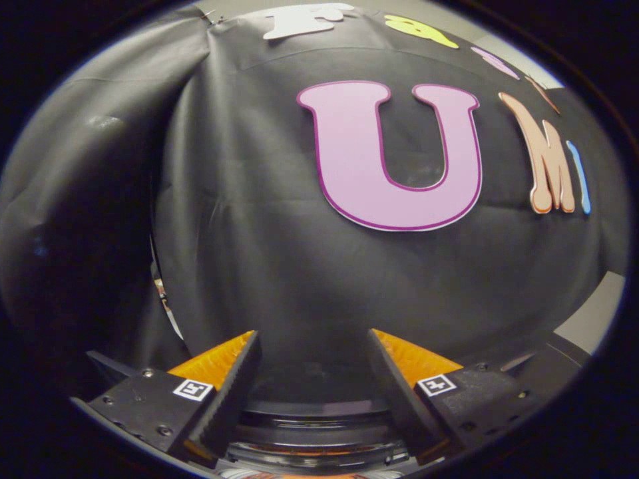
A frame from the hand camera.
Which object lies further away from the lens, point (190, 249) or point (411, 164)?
Farther: point (411, 164)
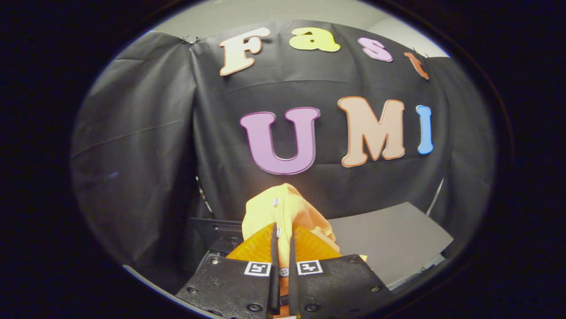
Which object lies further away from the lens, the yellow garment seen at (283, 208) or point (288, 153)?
Farther: point (288, 153)
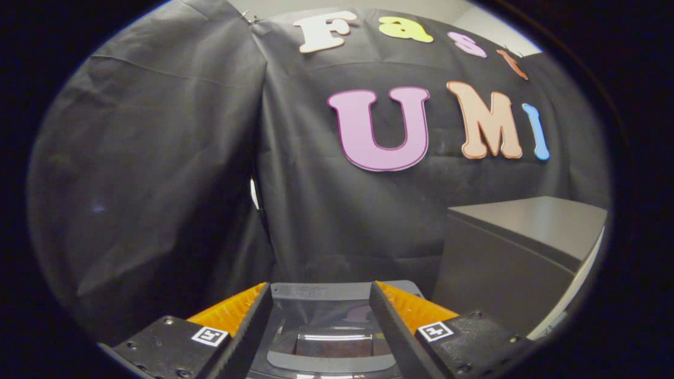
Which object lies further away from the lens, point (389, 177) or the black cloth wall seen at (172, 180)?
Farther: point (389, 177)
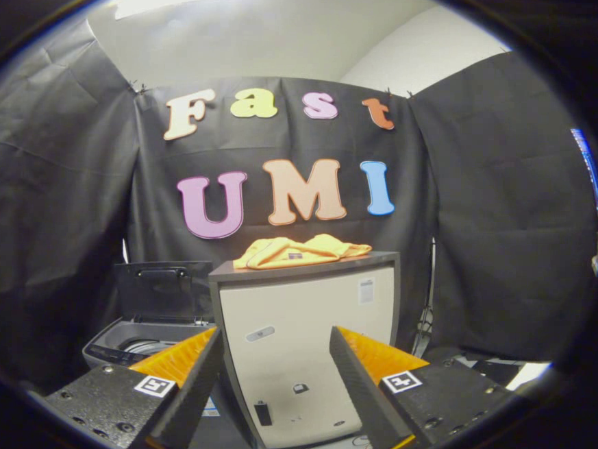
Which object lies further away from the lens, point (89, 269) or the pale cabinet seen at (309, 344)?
Farther: point (89, 269)
